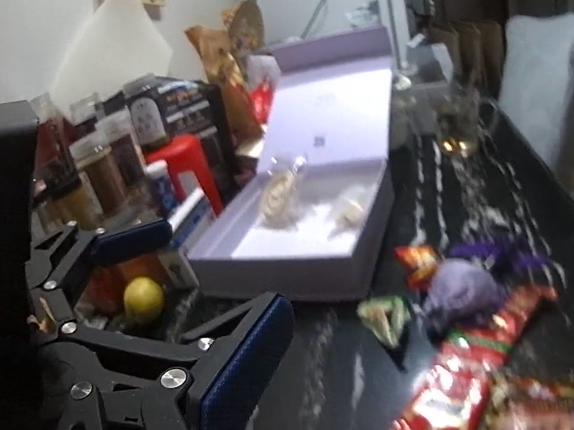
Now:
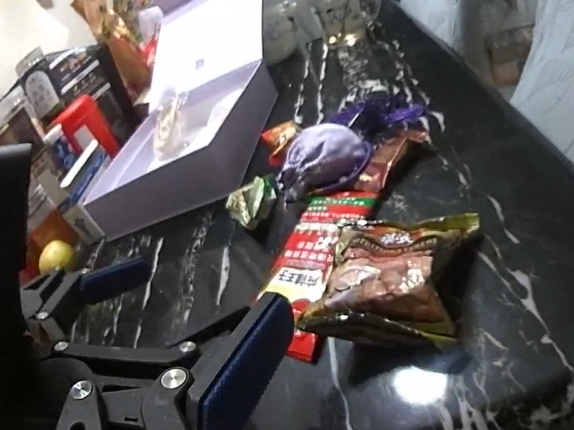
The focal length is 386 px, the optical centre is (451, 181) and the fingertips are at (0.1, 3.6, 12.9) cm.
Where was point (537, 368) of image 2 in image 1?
out of view
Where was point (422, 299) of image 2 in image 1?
out of view
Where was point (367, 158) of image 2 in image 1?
[501, 302]
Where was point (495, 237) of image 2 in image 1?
out of view
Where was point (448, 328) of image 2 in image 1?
out of view
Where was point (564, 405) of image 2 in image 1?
out of view
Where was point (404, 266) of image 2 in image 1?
[556, 423]
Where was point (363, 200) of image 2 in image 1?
[501, 345]
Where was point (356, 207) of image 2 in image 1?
[495, 351]
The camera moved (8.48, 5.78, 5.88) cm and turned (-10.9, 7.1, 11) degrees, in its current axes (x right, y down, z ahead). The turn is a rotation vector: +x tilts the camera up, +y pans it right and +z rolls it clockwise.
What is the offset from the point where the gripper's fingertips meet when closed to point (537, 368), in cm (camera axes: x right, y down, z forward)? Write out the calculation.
Same point in image 1: out of view, so can't triangulate
Depth ≈ 16.1 cm
Right of the camera ≈ 4.0 cm
Down from the camera ≈ 8.7 cm
Offset = (right, down, depth) − fingertips = (4.0, 8.7, 16.1) − (0.1, 3.6, 12.9) = (3.9, 5.1, 3.2) cm
Is that point where the fingertips would close? no
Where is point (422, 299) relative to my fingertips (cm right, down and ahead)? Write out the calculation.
Same point in image 1: out of view, so can't triangulate
Depth ≈ 16.4 cm
Right of the camera ≈ -1.3 cm
Down from the camera ≈ 5.2 cm
Offset = (right, down, depth) − fingertips = (-1.3, 5.2, 16.4) − (0.1, 3.6, 12.9) = (-1.4, 1.6, 3.5) cm
Is that point where the fingertips would close? no
